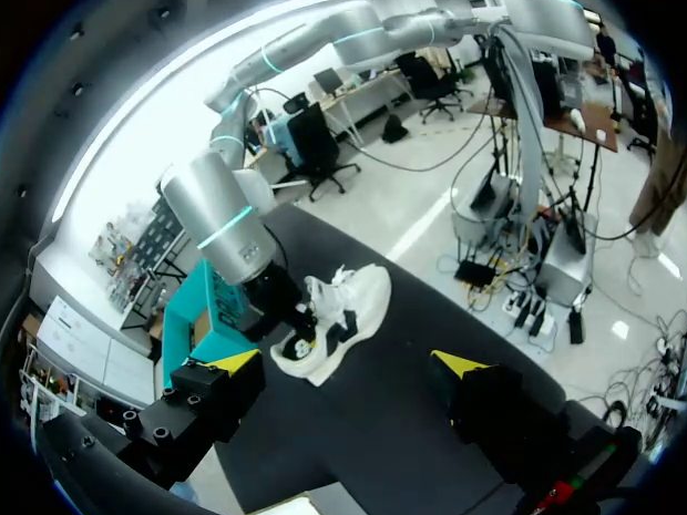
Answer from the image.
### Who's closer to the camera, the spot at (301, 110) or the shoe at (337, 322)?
shoe at (337, 322)

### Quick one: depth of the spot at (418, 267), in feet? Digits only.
4.5

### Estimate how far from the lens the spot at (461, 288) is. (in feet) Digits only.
3.5

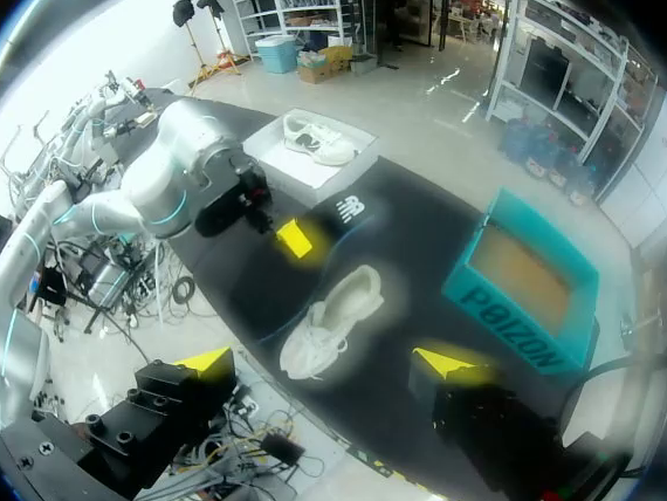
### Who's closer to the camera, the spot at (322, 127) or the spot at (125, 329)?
spot at (322, 127)

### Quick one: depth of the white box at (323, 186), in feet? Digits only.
2.0

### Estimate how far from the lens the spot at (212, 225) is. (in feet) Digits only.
0.9

